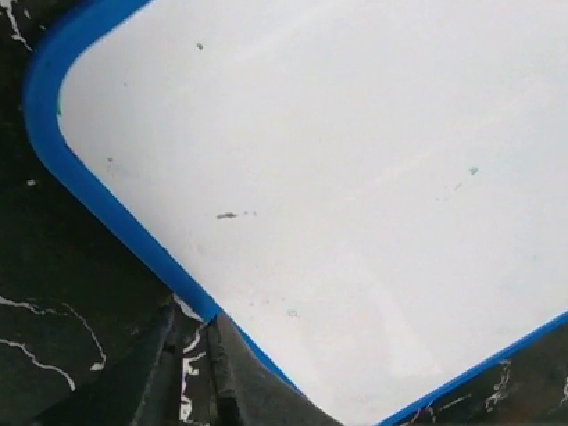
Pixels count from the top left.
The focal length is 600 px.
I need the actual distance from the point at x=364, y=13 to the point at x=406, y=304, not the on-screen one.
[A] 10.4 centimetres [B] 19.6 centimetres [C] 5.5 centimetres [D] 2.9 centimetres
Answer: A
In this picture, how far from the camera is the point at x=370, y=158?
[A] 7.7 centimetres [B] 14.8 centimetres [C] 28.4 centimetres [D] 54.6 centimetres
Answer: B
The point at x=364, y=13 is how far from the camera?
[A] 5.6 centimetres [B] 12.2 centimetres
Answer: B
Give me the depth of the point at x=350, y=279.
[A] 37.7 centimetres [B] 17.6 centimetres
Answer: B
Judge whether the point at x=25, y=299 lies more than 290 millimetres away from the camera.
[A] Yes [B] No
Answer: B
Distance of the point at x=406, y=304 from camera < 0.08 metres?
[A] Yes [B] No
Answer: B
